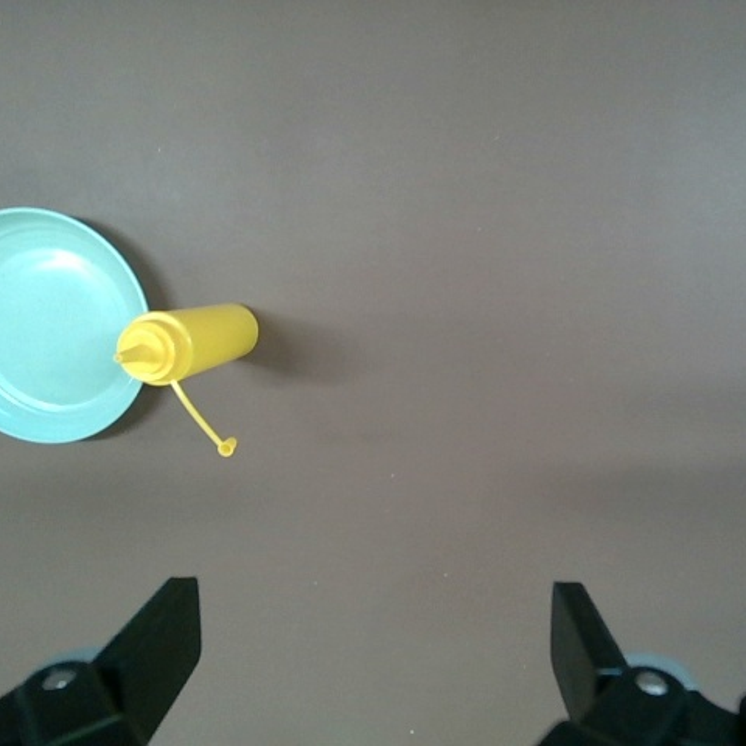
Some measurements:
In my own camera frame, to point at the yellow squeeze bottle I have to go up.
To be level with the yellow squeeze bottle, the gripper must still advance 21.8 centimetres.
